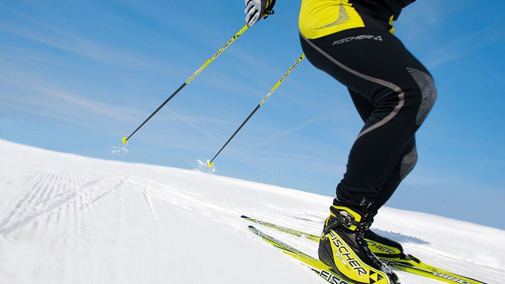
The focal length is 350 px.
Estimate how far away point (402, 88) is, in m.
1.05
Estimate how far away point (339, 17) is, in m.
1.19
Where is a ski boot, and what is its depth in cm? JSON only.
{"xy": [388, 249], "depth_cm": 150.4}
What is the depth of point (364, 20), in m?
1.17
